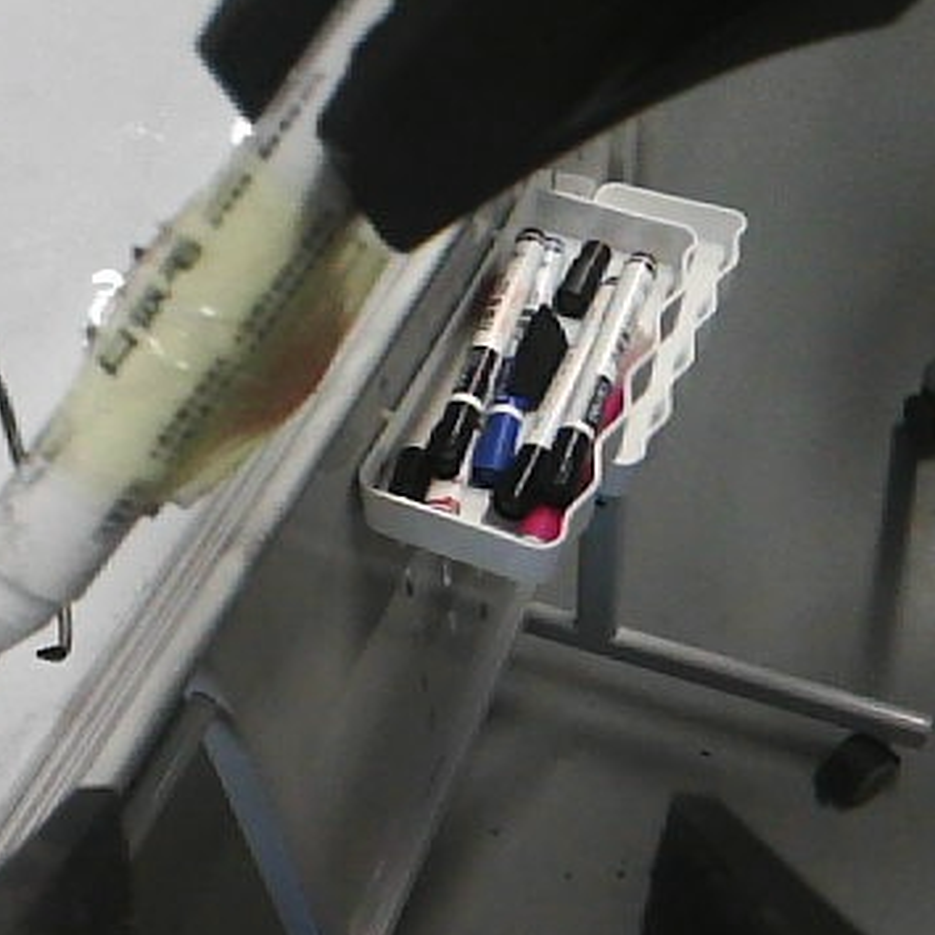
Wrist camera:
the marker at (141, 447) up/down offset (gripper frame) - 0.9 inches up
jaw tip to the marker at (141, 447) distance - 2.7 inches
